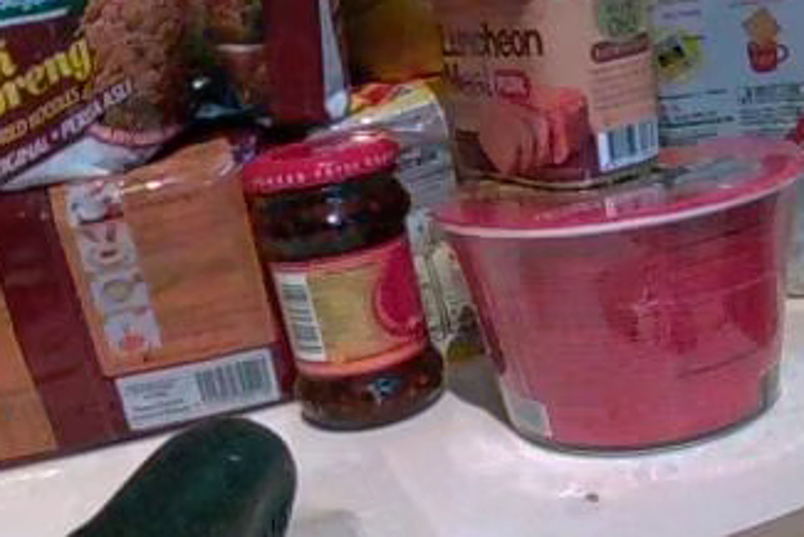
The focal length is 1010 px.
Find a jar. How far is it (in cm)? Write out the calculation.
Position in the image: (330, 204)
Opposite edges: (278, 296), (411, 267)
Size in pixels = √((411 − 278)² + (296 − 267)²) = 136 px
Actual size ≈ 5.1 cm
Distance from the camera = focal length × actual size ÷ size in pixels = 1010 × 5.1 ÷ 136 = 37.9 cm
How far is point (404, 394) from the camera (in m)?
0.393
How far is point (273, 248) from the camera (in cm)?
37.4
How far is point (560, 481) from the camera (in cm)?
33.2
